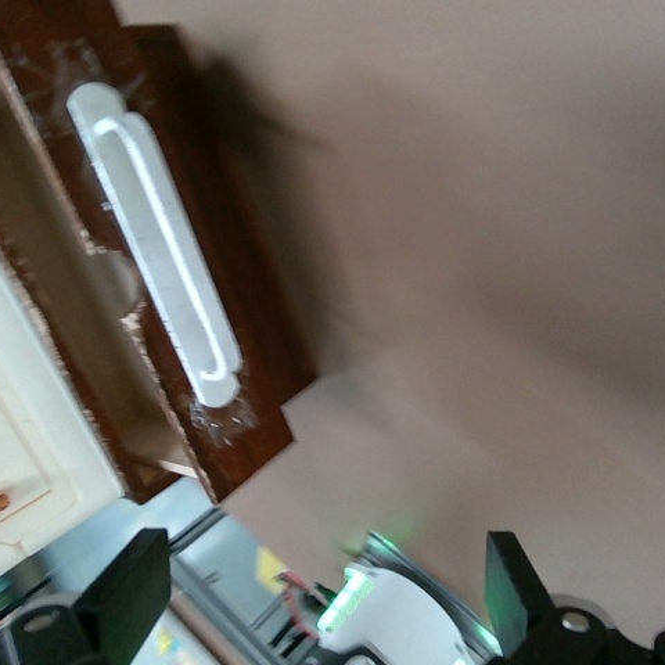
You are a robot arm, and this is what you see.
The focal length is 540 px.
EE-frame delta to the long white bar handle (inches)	left 4, then up 3, then forward 7
